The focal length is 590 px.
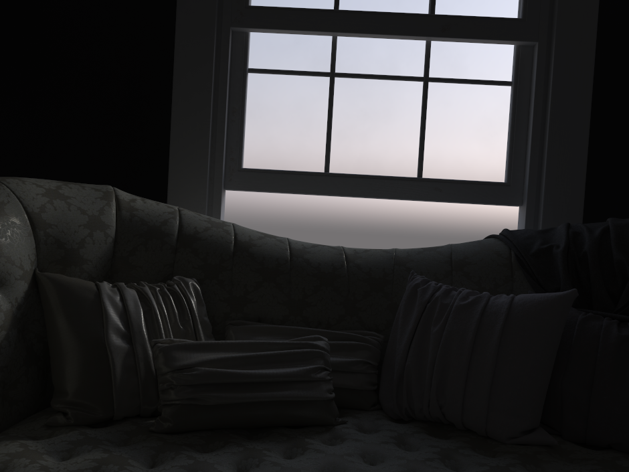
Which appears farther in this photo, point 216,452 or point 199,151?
point 199,151

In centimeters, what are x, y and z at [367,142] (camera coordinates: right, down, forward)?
(24, -43, 275)

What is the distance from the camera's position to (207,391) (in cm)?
156

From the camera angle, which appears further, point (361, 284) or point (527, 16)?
point (527, 16)

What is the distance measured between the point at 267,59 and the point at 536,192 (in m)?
1.36

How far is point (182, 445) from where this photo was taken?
4.83 ft

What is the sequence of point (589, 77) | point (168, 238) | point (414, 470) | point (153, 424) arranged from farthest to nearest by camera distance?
point (589, 77), point (168, 238), point (153, 424), point (414, 470)

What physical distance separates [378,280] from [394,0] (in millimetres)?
1341

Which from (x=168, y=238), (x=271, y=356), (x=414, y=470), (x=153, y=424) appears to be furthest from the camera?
(x=168, y=238)

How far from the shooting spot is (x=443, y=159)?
2.75 m

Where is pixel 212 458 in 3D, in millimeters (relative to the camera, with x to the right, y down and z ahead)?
(-243, 531, 1393)

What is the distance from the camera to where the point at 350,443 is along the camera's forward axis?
1557 mm

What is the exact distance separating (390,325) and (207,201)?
1064 mm

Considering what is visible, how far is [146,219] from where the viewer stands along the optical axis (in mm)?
2088

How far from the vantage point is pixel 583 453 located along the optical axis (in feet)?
5.25

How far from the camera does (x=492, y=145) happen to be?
2.74 m

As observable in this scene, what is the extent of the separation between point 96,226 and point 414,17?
165 centimetres

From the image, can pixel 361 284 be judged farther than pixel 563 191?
No

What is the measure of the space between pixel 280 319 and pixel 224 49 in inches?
51.8

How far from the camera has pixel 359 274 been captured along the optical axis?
7.02 ft

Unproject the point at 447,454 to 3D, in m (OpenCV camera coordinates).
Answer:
(0.35, 0.57, 1.53)

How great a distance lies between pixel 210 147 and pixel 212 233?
0.65 metres

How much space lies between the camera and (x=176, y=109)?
2651mm
